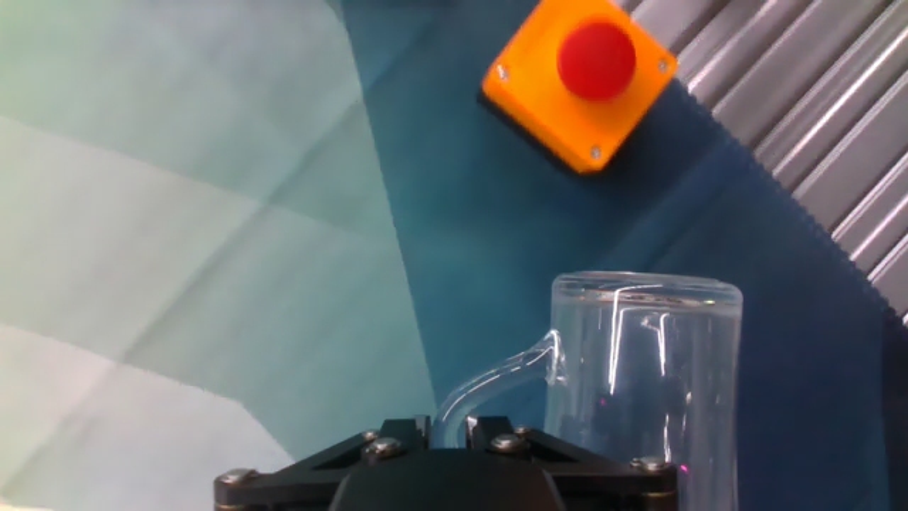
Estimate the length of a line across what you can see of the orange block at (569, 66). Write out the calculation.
True size ≈ 8.0 cm
Edge pixels: (521, 29), (638, 121)
Size in the image = √((638 - 521)² + (121 - 29)²) = 149 px
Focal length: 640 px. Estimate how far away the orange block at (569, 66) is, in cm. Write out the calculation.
Depth = focal length · true size / size in the image = 640 · 8.0 / 149 = 34.4 cm
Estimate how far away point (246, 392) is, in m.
0.403
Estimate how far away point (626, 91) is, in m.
0.344
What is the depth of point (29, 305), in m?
0.387
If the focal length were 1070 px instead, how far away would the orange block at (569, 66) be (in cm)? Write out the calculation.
Depth = focal length · true size / size in the image = 1070 · 8.0 / 149 = 57.4 cm
